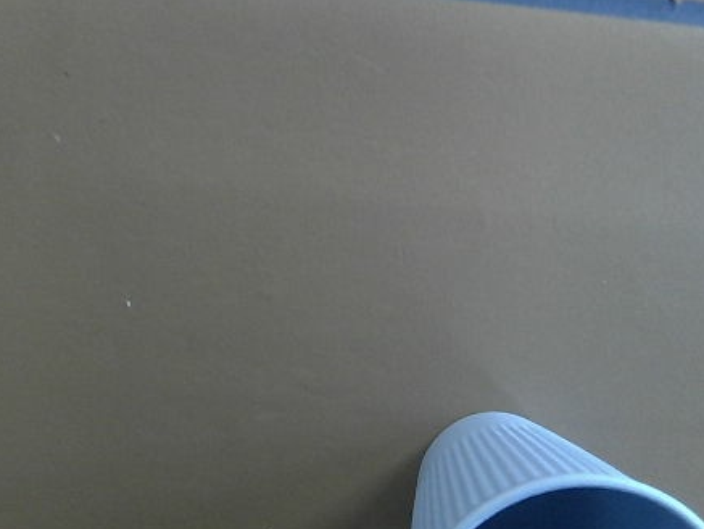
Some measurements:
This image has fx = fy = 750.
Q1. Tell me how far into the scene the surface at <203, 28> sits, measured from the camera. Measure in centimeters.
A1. 27.2

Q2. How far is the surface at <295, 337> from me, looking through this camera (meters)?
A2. 0.277

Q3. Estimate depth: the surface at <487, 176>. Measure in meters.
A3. 0.275

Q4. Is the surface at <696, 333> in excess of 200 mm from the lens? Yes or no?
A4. yes

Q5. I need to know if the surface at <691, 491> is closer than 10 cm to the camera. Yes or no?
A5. no

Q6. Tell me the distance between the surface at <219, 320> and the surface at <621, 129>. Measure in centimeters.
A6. 16.5

